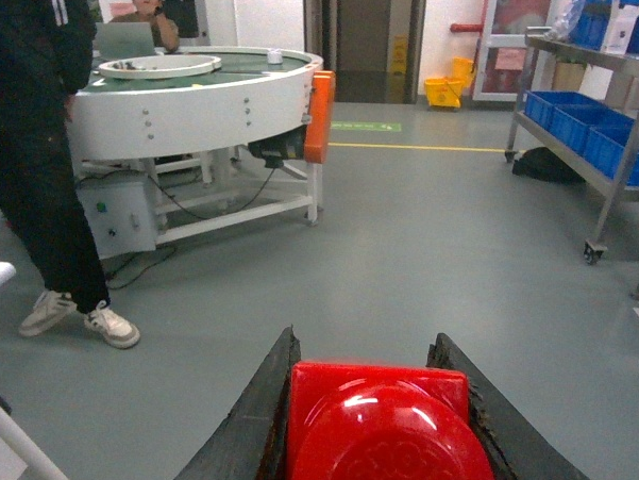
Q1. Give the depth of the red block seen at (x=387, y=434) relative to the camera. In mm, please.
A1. 61 millimeters, roughly.

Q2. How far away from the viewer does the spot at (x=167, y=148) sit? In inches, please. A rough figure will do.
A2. The camera is 63 inches from the spot at (x=167, y=148).

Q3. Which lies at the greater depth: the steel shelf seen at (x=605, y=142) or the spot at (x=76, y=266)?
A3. That's the steel shelf seen at (x=605, y=142).

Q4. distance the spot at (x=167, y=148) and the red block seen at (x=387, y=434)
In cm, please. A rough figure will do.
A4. Somewhere around 169 centimeters.

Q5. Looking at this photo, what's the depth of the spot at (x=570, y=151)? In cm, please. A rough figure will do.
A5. The spot at (x=570, y=151) sits about 232 centimeters away.

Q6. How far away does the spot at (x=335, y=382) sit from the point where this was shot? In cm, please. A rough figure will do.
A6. That's 7 centimeters.

